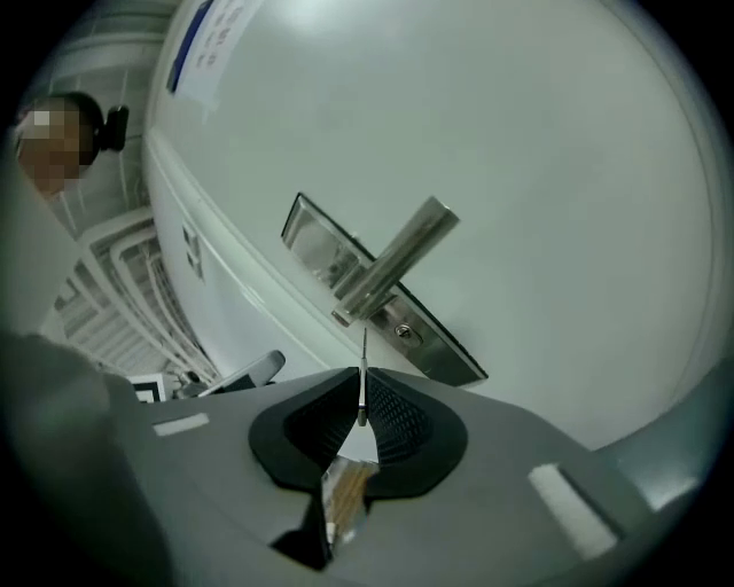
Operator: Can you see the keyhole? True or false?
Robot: true
